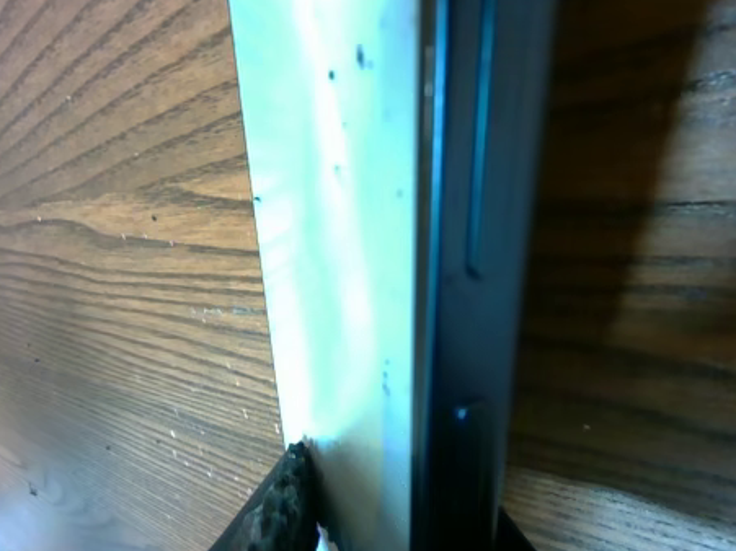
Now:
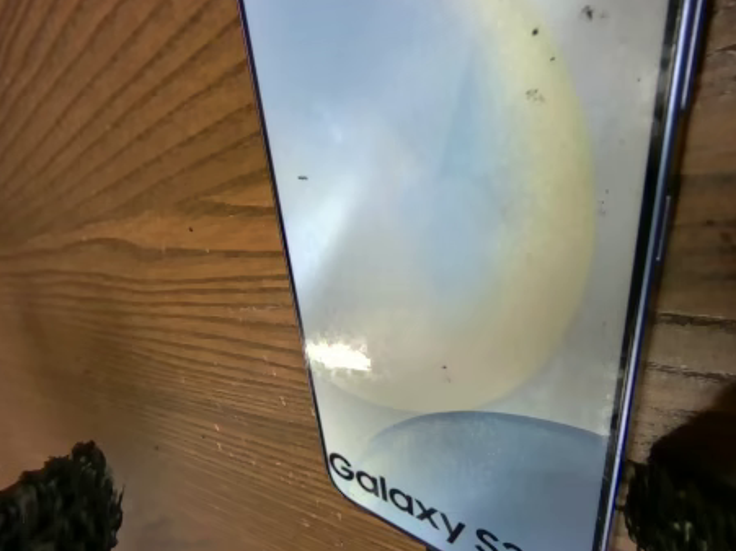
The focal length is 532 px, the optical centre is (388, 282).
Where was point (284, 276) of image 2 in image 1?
[254, 279]
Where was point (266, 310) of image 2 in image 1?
[232, 314]
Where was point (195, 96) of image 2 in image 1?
[165, 69]
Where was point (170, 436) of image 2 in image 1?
[122, 436]
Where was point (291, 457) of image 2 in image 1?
[250, 473]
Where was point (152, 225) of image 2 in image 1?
[112, 210]
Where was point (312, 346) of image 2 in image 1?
[279, 360]
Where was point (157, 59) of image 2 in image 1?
[125, 23]
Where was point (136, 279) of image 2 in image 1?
[93, 267]
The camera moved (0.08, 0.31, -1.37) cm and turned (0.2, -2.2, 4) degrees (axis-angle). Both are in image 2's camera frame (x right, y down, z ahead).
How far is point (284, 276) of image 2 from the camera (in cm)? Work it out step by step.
Same point in image 1: (254, 279)
Lens distortion: small
Without the rotation = (254, 279) rotated by (-0.2, 2.2, -4) degrees = (276, 289)
Parallax in y = 289 − 276 = 13 px
Pixels from centre = 289 − 282 = 7 px
Depth = (focal length × move down − pixels from centre × move ahead) / parallax = (532 × 0.31 − 7 × (-1.37)) / 13 = (164.92 − (-9.59)) / 13 = 174.51 / 13 = 13.4 cm
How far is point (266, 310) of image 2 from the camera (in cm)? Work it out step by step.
Same point in image 1: (232, 314)
Lens distortion: small
Without the rotation = (232, 314) rotated by (-0.2, 2.2, -4) degrees = (257, 326)
Parallax in y = 326 − 310 = 16 px
Pixels from centre = 326 − 282 = 44 px
Depth = (focal length × move down − pixels from centre × move ahead) / parallax = (532 × 0.31 − 44 × (-1.37)) / 16 = (164.92 − (-60.28)) / 16 = 225.2 / 16 = 14.1 cm
